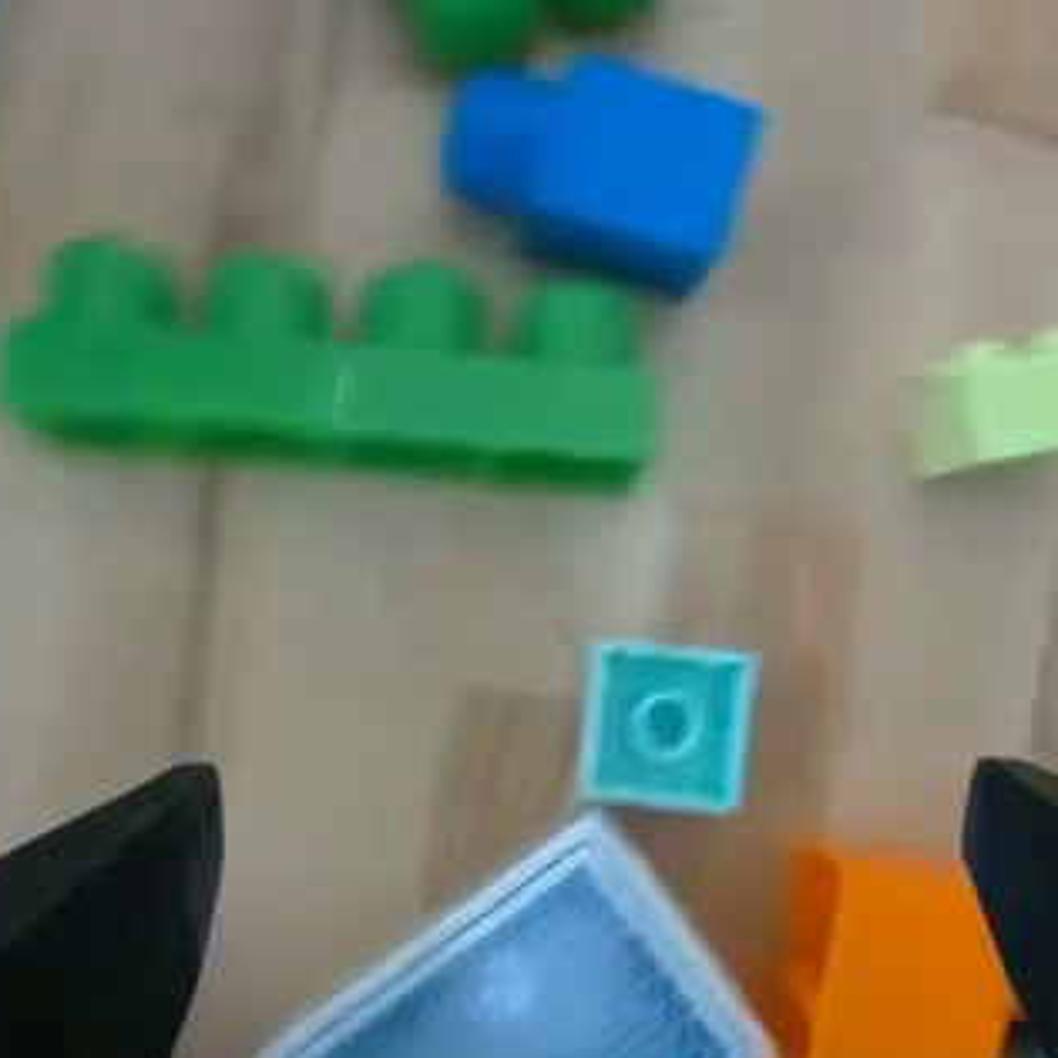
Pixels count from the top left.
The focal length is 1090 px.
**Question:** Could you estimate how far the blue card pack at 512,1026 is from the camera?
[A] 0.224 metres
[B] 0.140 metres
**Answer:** [A]

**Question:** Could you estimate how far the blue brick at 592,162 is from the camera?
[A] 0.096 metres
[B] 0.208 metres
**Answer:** [B]

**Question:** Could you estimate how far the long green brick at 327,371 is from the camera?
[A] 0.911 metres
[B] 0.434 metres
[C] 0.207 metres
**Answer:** [C]

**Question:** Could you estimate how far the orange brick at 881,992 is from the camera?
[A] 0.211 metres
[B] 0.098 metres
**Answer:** [A]

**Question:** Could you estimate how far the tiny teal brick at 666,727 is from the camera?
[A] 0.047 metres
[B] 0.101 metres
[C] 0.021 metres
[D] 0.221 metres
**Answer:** [D]

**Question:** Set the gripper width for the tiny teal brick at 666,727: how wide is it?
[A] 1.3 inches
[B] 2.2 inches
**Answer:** [A]

